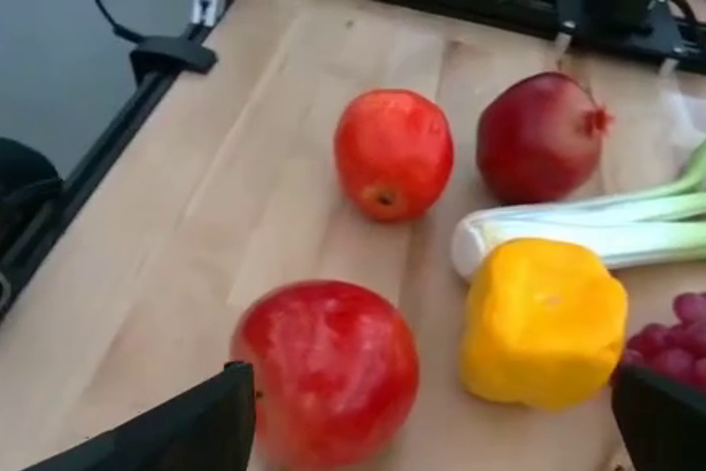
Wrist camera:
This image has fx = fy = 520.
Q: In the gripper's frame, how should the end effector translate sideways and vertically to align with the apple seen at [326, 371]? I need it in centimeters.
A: Left: 4 centimeters / down: 4 centimeters.
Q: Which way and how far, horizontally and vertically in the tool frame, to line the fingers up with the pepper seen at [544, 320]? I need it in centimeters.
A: Right: 5 centimeters / down: 3 centimeters.
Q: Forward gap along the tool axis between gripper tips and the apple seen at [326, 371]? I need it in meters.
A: 0.08 meters.
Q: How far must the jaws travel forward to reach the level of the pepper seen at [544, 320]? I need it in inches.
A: 4 inches.
